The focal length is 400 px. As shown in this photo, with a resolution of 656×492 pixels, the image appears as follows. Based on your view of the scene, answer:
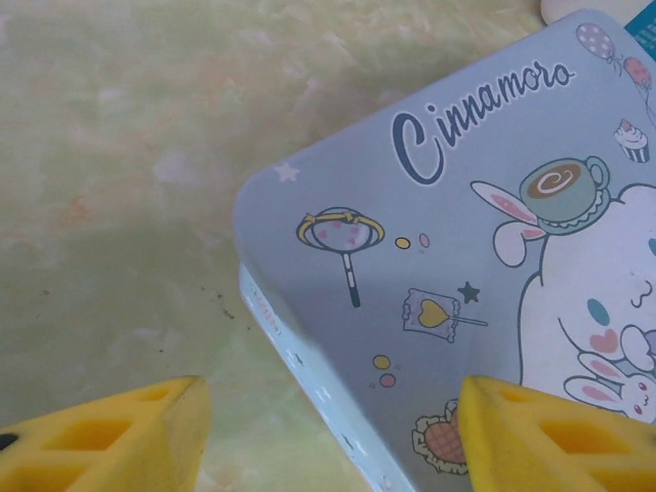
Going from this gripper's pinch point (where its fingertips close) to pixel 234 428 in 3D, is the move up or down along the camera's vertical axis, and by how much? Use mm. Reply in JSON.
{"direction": "down", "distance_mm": 38}

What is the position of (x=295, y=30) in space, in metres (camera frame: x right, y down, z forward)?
(-0.018, -0.119, 0.221)

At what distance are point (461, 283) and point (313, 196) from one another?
4.4 cm

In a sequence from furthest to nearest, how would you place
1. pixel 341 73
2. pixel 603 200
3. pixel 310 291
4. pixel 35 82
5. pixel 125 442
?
pixel 341 73
pixel 35 82
pixel 603 200
pixel 310 291
pixel 125 442

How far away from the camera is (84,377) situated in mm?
143

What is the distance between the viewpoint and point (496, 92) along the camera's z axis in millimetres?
128

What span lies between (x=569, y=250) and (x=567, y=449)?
6.4 cm

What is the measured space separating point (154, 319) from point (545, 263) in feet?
0.450

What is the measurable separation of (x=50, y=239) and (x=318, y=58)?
0.155 metres

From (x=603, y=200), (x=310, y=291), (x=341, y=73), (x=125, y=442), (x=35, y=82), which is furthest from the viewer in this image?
(x=341, y=73)

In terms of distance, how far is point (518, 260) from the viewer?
11.1 cm

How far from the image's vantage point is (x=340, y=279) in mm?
97

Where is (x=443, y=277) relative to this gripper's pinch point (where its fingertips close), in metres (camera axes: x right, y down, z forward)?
(0.028, -0.022, 0.008)

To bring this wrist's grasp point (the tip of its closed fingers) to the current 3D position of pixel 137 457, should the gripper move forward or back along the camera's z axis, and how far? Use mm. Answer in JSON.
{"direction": "back", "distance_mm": 34}

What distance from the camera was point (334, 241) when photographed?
9.9 centimetres

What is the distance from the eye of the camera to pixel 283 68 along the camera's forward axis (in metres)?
0.210

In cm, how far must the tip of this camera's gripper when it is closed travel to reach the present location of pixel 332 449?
7.5

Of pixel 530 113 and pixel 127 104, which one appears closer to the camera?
pixel 530 113

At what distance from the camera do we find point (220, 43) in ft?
0.677

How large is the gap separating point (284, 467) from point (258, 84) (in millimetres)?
173

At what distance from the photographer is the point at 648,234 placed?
126 mm

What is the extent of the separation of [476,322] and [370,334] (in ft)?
0.094

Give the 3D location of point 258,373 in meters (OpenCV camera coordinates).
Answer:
(-0.027, 0.050, 0.157)

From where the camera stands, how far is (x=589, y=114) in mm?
135

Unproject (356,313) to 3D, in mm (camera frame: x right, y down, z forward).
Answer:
(7, 16, 95)

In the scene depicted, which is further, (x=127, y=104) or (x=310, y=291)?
(x=127, y=104)
